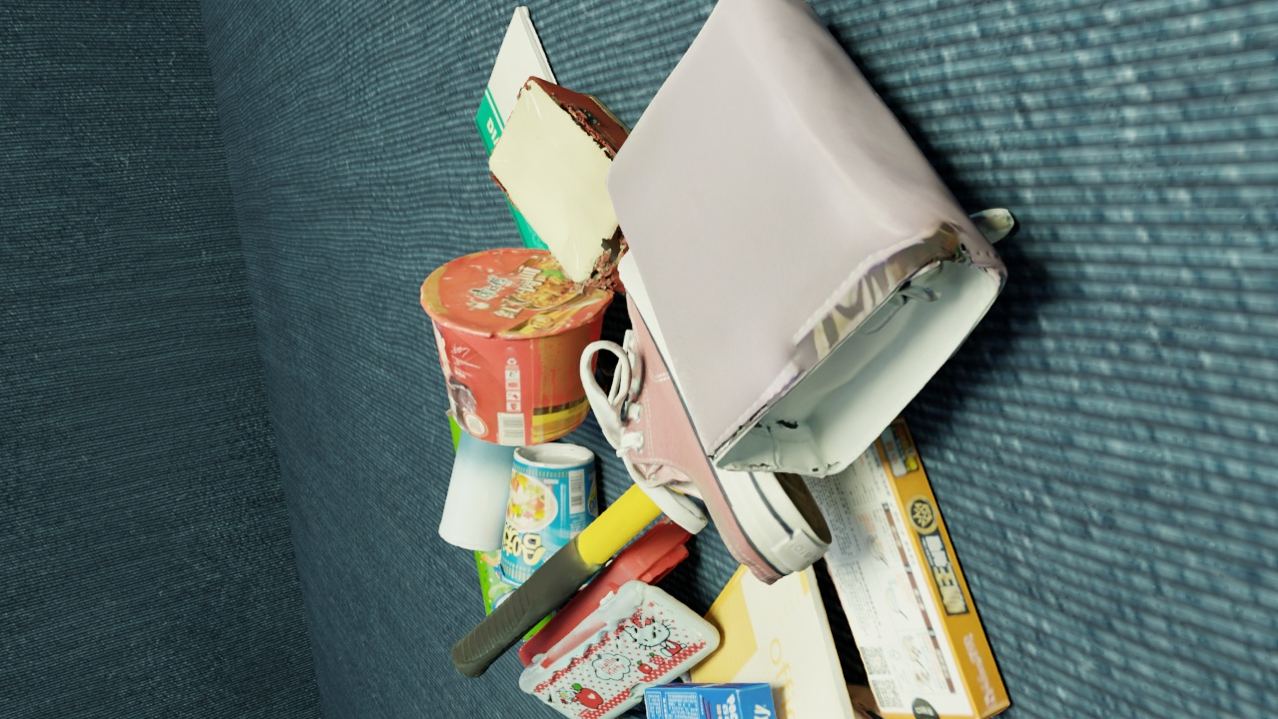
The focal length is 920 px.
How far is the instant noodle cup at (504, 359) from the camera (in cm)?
69.3
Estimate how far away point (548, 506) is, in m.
0.75
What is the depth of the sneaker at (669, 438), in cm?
51.8
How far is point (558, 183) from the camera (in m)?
0.60
